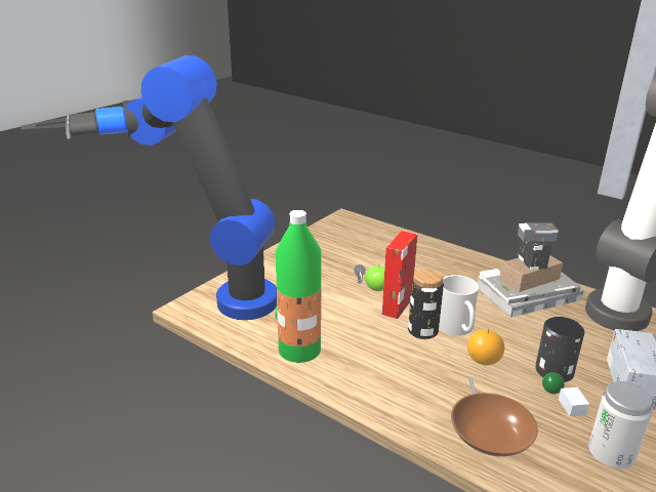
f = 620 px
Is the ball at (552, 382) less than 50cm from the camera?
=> No
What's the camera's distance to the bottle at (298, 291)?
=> Looks like 117cm.
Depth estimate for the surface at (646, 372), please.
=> The depth is 111cm.
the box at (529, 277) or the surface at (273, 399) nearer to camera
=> Closer: the box at (529, 277)
